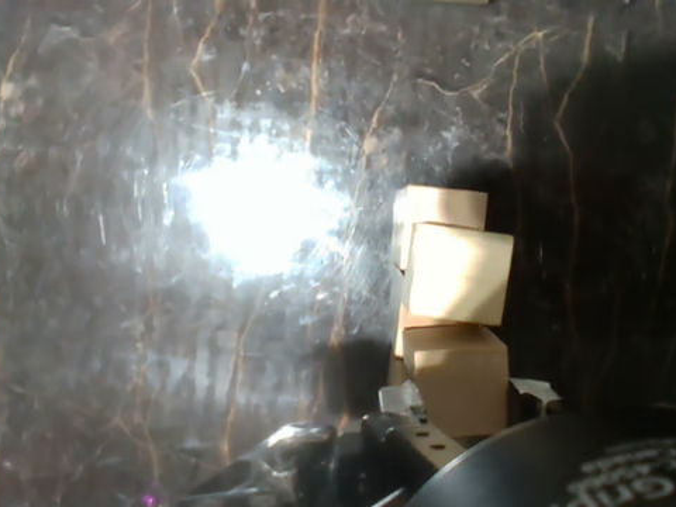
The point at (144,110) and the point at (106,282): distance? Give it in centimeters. That's roughly 7.1 cm.
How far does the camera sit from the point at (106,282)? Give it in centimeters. 26.4 cm or so.
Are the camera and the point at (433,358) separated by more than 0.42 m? No
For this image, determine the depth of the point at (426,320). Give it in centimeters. 21.1 cm from the camera.
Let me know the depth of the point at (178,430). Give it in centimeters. The camera is 26.8 cm from the point at (178,430).
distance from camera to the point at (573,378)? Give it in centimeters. Around 26.3 cm.
